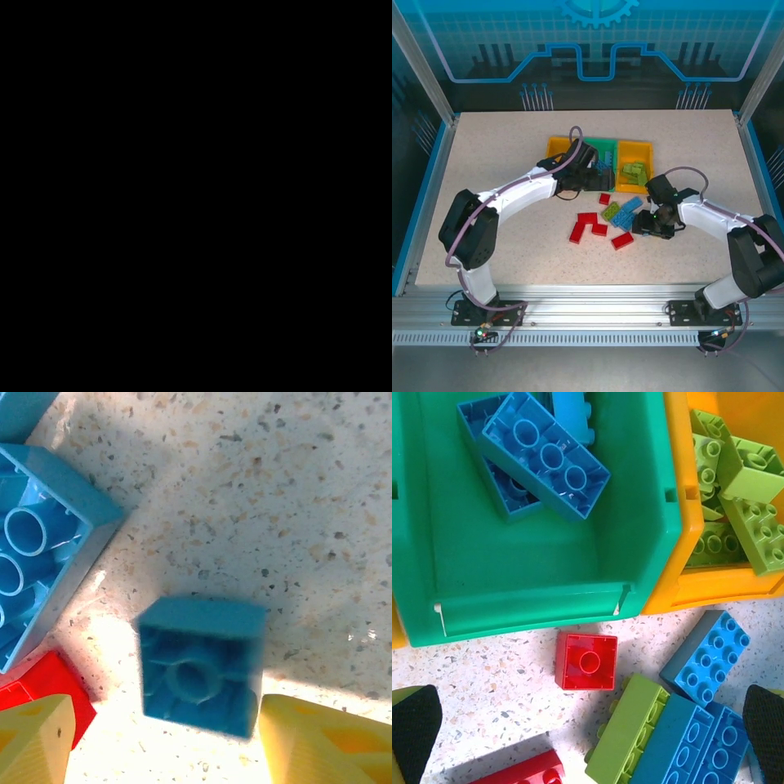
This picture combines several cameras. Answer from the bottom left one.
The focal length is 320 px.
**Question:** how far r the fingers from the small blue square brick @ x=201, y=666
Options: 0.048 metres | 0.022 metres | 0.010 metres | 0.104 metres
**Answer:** 0.022 metres

